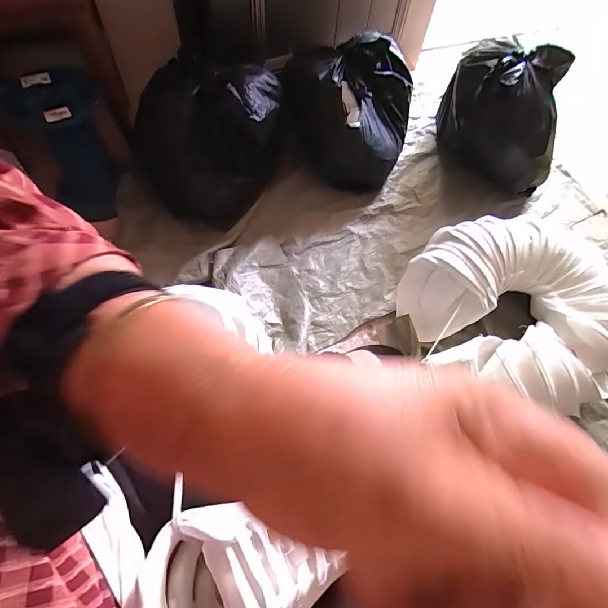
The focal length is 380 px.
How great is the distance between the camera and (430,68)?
1.430m

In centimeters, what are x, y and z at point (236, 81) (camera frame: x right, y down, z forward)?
(-15.0, -49.3, 85.1)

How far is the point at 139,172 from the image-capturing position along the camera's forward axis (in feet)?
3.320

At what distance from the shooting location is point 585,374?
0.763 metres

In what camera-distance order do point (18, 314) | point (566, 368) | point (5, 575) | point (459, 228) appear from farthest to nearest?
point (459, 228) → point (566, 368) → point (5, 575) → point (18, 314)

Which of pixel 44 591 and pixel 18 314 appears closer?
pixel 18 314

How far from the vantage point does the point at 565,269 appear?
33.98 inches

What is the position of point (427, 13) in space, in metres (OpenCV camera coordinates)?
(0.420, -0.992, 1.311)

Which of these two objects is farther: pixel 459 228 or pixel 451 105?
pixel 451 105

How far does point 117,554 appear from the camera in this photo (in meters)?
0.283

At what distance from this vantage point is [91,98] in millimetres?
849

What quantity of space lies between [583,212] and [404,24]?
0.861m

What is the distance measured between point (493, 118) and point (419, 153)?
26.7 cm

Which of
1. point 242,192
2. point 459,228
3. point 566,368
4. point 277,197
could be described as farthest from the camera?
point 277,197

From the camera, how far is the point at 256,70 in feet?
3.061

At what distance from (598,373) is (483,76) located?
0.781 meters

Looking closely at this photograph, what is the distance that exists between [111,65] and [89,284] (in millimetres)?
967

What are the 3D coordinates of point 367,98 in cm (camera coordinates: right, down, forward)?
(16.4, -53.2, 99.4)

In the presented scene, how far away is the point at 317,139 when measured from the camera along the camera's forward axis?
1.005 meters

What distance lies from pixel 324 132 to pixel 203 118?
1.013 feet

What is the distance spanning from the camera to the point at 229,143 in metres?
0.922

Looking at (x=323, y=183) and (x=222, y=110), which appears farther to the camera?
(x=323, y=183)

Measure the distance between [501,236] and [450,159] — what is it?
1.455ft
